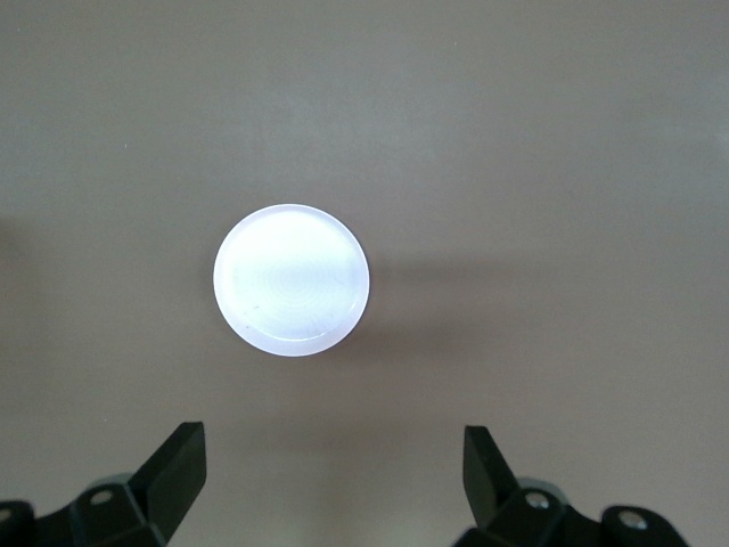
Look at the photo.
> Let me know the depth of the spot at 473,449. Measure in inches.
Approximately 5 in.
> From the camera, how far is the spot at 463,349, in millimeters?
Approximately 560 mm.
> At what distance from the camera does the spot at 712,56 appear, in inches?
Approximately 20 in.
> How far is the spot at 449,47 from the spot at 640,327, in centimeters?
Approximately 42 cm.
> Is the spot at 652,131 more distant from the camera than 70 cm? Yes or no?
No.
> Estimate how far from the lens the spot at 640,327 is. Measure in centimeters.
Approximately 56 cm.
